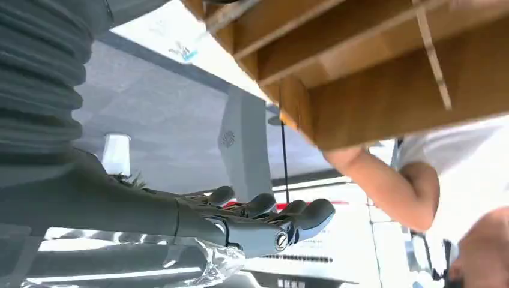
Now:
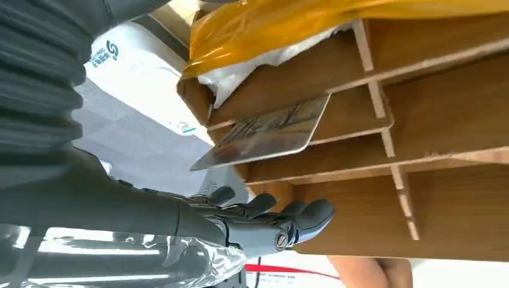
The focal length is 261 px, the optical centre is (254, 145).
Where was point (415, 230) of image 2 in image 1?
[446, 94]
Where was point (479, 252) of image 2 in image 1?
out of view
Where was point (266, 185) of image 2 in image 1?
[281, 87]
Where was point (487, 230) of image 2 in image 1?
out of view
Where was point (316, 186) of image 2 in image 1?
[333, 84]
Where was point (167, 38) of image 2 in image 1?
out of view
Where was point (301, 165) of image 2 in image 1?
[314, 46]
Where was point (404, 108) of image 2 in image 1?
out of view
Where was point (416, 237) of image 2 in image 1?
[449, 102]
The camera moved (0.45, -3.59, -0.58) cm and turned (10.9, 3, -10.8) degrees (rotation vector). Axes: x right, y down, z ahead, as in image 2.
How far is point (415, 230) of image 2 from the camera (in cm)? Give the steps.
Match in image 1: (446, 94)
Lens distortion: small
With the camera's turn undone = (446, 94) rotated by (-10.9, -3, 10.8) degrees = (426, 179)
Disparity in y = 179 − 230 = -51 px
Pixels from centre = 179 − 145 = 34 px
Depth = (focal length × move down − pixels from centre × move ahead) / disparity = (261 × (-3.59) − 34 × (-0.58)) / (-51) = (-936.99 − (-19.72)) / (-51) = -917.27 / (-51) = 18.0 cm
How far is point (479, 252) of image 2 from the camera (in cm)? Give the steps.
Match in image 1: out of view, so can't triangulate
Depth by eye ≈ 16.4 cm
